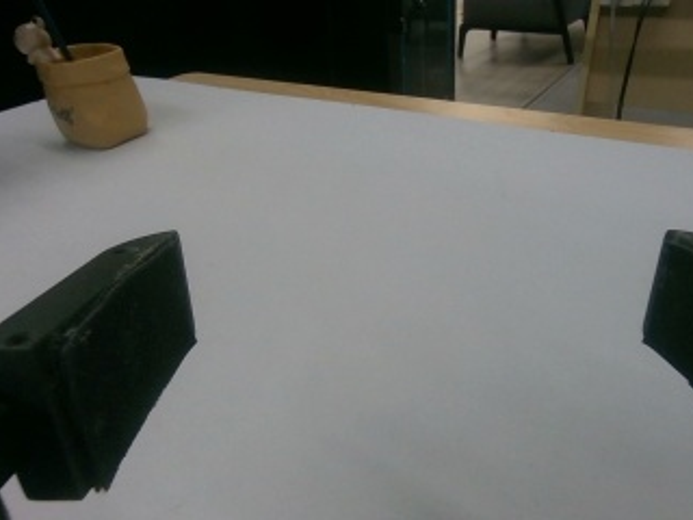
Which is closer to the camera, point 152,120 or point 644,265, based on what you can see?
point 644,265

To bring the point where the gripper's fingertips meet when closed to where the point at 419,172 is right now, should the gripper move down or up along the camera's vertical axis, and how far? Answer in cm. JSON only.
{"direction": "up", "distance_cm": 7.0}

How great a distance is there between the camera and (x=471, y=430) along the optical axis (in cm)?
16.6

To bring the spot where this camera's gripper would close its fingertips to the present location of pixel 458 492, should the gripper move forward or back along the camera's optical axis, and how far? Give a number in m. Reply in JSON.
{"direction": "forward", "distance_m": 0.037}

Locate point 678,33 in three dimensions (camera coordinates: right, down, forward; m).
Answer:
(0.881, -0.601, 1.169)

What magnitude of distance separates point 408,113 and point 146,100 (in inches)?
12.80

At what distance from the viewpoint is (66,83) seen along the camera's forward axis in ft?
1.36

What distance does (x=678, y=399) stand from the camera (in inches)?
6.33

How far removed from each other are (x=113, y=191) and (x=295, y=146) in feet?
0.48

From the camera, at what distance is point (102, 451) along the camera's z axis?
2.73 inches

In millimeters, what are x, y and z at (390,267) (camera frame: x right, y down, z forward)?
(24, 4, 252)

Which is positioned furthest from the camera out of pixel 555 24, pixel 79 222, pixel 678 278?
pixel 555 24

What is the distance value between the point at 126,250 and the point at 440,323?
6.06 inches

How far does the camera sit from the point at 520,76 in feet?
9.27

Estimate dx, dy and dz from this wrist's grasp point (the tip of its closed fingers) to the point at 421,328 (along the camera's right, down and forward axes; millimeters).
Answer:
(16, 24, 100)

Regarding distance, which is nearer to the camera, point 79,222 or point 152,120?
point 79,222

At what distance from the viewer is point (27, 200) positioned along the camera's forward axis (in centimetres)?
37.6

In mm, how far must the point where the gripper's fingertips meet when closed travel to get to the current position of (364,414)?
86

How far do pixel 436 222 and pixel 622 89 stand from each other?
1320 mm

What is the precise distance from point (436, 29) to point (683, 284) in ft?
6.50

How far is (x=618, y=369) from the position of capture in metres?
0.18

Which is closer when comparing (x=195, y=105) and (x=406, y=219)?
(x=406, y=219)

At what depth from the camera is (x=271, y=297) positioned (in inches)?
9.59

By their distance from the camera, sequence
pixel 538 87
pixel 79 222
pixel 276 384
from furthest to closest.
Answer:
pixel 538 87, pixel 79 222, pixel 276 384

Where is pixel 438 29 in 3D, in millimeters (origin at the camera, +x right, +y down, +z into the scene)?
(366, -912, 1829)

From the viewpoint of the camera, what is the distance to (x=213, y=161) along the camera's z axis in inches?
15.73

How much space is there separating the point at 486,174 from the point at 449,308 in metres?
0.14
